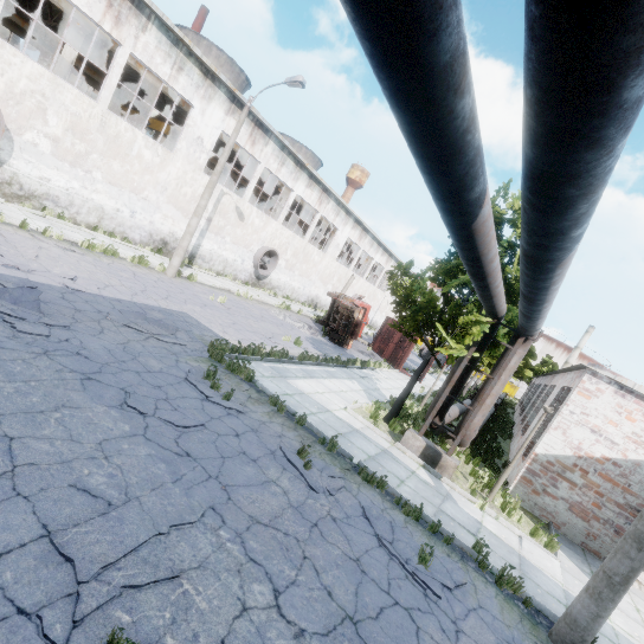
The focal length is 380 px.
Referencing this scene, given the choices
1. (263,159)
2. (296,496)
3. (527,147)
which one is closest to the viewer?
(527,147)

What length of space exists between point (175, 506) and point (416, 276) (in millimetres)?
10418

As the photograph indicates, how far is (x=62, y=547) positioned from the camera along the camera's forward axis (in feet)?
11.9

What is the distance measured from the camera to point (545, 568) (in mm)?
8570

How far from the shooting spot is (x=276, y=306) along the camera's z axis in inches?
1073

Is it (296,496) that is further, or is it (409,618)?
(296,496)

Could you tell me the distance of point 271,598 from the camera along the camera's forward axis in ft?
14.0

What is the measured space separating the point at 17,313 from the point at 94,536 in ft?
19.1

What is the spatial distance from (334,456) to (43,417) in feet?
18.5

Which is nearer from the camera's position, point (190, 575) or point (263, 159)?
point (190, 575)

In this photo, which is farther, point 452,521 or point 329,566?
point 452,521

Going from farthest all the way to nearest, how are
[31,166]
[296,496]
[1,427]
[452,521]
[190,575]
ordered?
[31,166]
[452,521]
[296,496]
[1,427]
[190,575]

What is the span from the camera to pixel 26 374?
19.6 ft

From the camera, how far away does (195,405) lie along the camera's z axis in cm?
773

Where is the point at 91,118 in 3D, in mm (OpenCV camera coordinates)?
(-10044, -8821, 17136)

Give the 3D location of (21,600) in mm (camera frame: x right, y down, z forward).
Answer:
(-2509, 2333, 3096)

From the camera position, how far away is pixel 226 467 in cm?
626

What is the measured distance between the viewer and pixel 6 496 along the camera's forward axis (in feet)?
12.8

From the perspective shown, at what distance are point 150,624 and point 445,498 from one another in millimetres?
8068

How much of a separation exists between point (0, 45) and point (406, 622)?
20.8 metres

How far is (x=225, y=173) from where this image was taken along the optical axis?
45702 millimetres

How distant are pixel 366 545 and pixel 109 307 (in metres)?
8.95

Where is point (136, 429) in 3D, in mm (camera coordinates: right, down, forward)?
(-2967, 1724, 6037)
